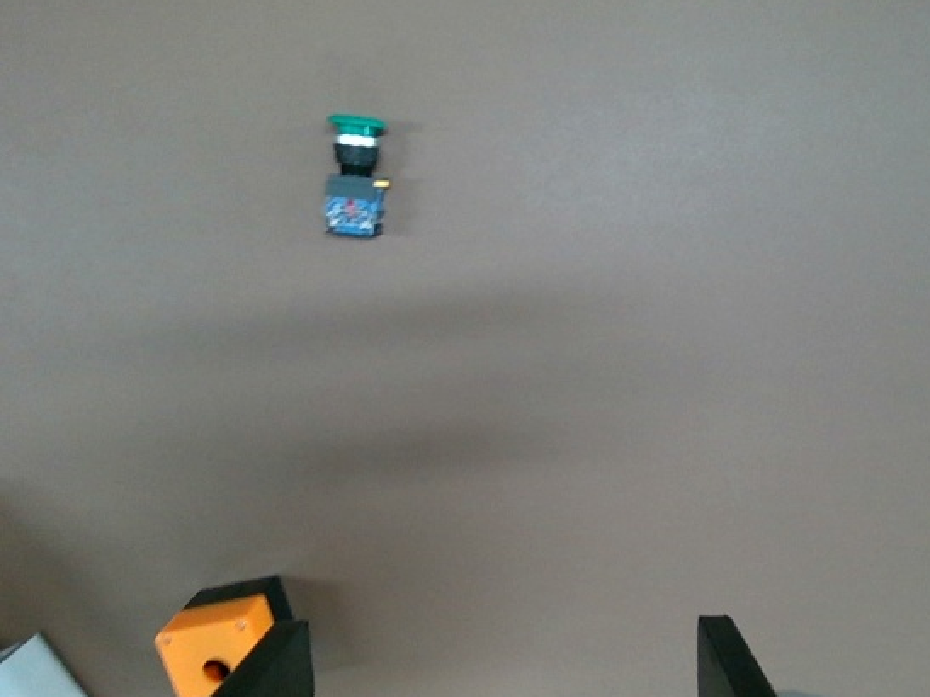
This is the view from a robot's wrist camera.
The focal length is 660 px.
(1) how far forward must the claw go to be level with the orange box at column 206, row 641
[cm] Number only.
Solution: 31
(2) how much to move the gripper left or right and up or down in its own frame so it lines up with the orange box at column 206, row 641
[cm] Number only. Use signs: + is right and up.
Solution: [-24, -16]
